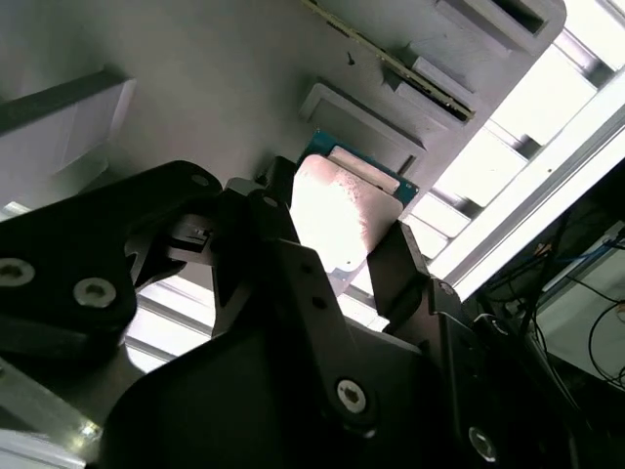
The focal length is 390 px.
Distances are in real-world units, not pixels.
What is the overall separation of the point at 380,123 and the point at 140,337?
0.21 metres

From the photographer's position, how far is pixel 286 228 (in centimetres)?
10.7

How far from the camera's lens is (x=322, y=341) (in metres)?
0.07

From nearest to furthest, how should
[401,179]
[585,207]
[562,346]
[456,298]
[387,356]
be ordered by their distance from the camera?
1. [387,356]
2. [456,298]
3. [401,179]
4. [585,207]
5. [562,346]

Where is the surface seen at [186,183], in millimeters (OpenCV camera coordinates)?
(-35, -13, 107)

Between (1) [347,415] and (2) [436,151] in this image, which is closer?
(1) [347,415]

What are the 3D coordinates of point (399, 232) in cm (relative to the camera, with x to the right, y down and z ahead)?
(3.4, 0.0, 14.8)

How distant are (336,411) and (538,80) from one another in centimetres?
17.2

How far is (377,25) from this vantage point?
0.15 metres

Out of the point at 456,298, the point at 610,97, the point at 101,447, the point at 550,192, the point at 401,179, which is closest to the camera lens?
the point at 101,447

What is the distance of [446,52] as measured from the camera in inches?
6.19

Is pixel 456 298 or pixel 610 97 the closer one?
pixel 456 298

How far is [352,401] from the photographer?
2.55 inches

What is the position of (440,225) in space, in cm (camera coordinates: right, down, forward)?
(7.0, -0.3, 20.9)

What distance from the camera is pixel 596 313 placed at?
3.790ft

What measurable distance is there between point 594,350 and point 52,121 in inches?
61.84

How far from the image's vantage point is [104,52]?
0.530ft

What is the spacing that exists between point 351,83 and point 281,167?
0.177 feet

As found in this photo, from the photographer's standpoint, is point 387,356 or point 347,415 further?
point 387,356

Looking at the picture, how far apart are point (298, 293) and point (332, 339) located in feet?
0.04

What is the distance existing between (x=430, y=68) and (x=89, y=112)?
0.13 meters

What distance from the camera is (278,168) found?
0.14 meters

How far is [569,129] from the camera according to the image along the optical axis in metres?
0.18
